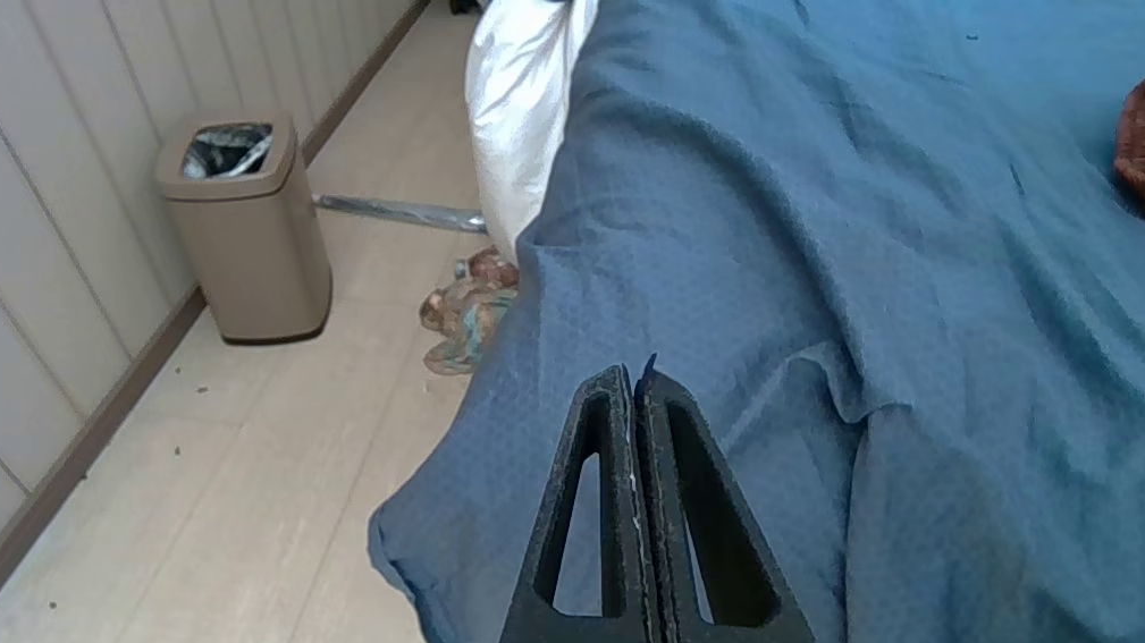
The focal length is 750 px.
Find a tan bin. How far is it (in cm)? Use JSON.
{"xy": [244, 217], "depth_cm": 99.4}
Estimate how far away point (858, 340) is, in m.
0.32
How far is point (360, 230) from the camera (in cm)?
135.3
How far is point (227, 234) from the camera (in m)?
1.01
